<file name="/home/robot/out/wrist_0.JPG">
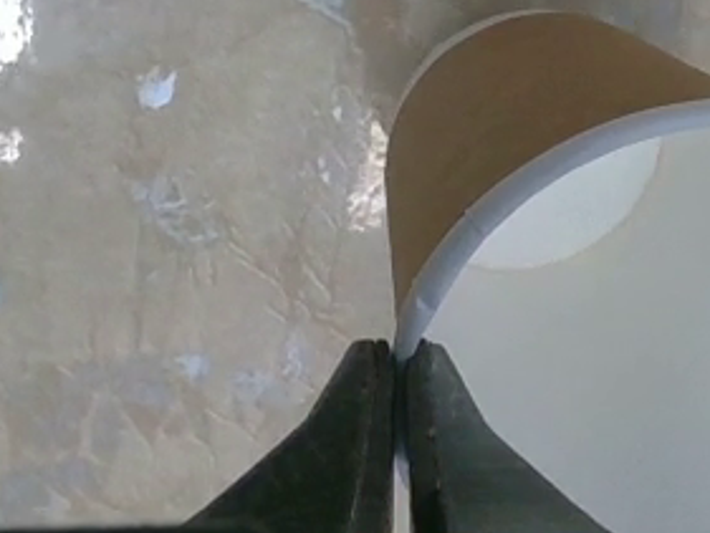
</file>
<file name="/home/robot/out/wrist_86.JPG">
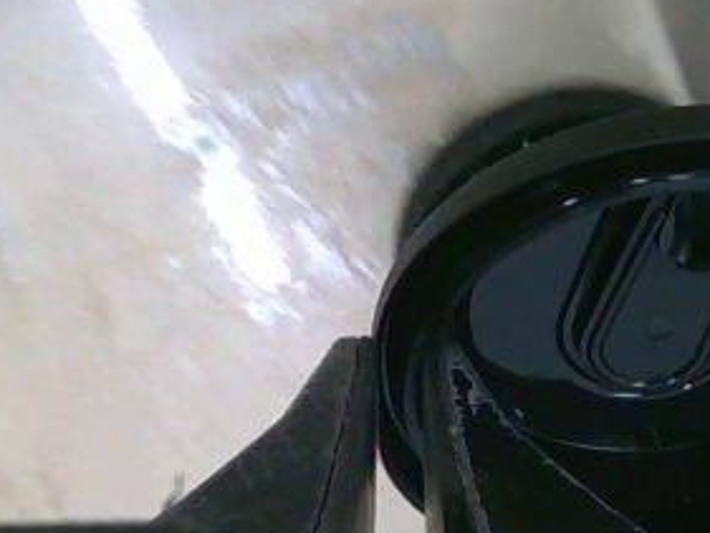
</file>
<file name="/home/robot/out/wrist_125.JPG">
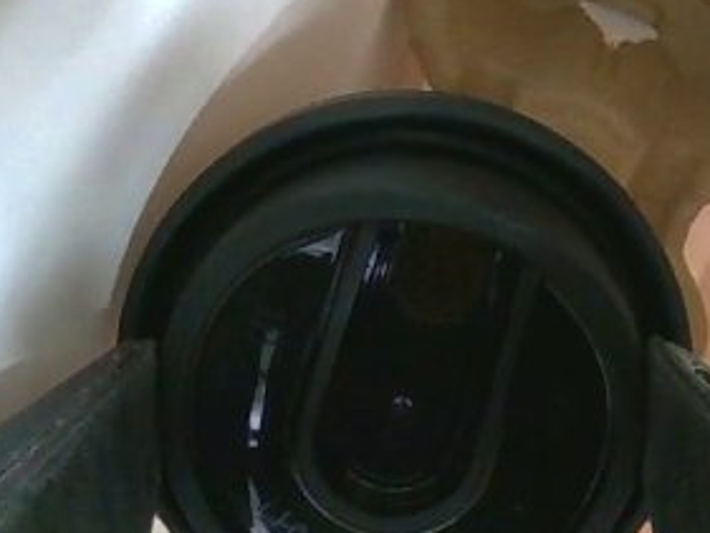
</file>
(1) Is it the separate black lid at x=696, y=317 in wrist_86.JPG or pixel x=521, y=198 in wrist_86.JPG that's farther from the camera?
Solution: The separate black lid at x=696, y=317 in wrist_86.JPG is more distant.
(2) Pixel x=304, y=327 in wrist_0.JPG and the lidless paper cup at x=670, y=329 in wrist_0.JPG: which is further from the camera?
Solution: Pixel x=304, y=327 in wrist_0.JPG is the more distant one.
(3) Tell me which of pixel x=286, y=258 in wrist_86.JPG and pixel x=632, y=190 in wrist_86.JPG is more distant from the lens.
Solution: Pixel x=286, y=258 in wrist_86.JPG, it's more distant.
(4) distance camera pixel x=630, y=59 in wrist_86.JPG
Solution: Pixel x=630, y=59 in wrist_86.JPG sits about 25.2cm away.
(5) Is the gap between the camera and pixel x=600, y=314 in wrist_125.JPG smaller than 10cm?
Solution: No.
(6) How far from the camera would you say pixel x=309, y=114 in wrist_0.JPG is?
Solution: The depth is 23.7cm.
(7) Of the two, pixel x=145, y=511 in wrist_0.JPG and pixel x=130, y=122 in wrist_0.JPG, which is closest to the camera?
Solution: Pixel x=130, y=122 in wrist_0.JPG, I think.
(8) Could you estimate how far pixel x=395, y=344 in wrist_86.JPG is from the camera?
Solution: Looks like 14.0cm.
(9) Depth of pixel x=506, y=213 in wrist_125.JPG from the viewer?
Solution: Estimated at 13.8cm.
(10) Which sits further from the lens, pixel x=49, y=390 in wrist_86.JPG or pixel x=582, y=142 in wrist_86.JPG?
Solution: The more distant is pixel x=49, y=390 in wrist_86.JPG.
